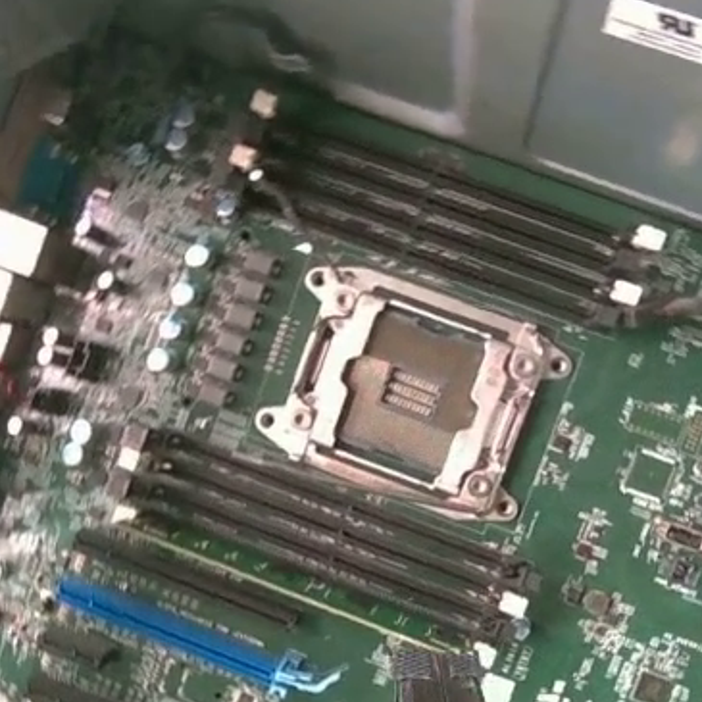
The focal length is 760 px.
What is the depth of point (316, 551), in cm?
28.3
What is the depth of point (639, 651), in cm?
28.0
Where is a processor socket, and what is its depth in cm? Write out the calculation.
Location: (414, 385)
Edges: (302, 354), (519, 432)
Apparent size = sqrt((519 - 302)**2 + (432 - 354)**2) = 231 px
Physical size ~ 8.5 cm
Depth = focal length * physical size / apparent size = 760 * 8.5 / 231 = 28.0 cm
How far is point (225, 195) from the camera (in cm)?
28.6
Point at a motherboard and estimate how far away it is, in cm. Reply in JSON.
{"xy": [351, 404], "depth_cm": 28.2}
